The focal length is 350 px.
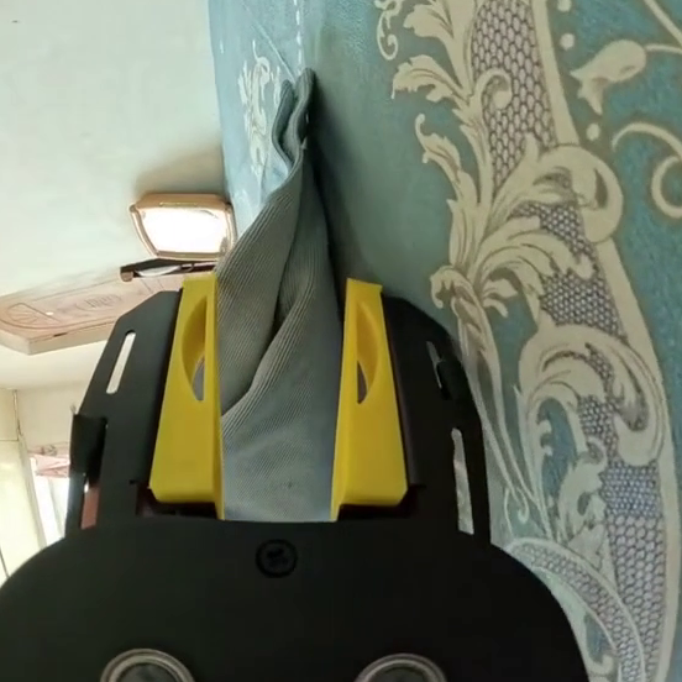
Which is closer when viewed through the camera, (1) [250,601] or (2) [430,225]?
(1) [250,601]

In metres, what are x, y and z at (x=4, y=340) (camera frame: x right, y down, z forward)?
(-2.444, 0.094, 1.770)

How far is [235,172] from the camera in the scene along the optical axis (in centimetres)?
76.0

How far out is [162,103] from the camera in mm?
681

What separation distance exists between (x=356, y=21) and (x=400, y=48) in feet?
0.14

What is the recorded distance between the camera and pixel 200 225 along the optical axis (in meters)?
1.16

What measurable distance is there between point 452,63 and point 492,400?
11.8 centimetres

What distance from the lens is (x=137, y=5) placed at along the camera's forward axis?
403 millimetres

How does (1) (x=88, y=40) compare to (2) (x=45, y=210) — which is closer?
(1) (x=88, y=40)

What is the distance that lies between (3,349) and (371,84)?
120.68 inches

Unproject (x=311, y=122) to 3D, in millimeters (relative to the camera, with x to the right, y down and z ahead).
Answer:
(-16, -157, 220)

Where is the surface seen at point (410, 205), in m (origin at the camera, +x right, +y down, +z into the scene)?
(0.032, -0.058, 0.144)

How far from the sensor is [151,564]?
43 millimetres

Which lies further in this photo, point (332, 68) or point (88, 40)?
point (88, 40)

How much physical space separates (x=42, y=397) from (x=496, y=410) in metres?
4.45

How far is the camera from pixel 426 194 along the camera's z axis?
0.430 feet

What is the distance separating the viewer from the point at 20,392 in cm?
288.0

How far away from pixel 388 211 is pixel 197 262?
160.6 cm

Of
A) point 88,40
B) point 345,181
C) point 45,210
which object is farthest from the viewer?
point 45,210

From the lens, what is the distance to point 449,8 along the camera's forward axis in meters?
0.08

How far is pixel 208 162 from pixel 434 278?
109.0 centimetres

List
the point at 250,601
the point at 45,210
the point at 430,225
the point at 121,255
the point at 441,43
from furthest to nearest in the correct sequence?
the point at 121,255
the point at 45,210
the point at 430,225
the point at 441,43
the point at 250,601

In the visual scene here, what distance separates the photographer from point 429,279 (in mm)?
149
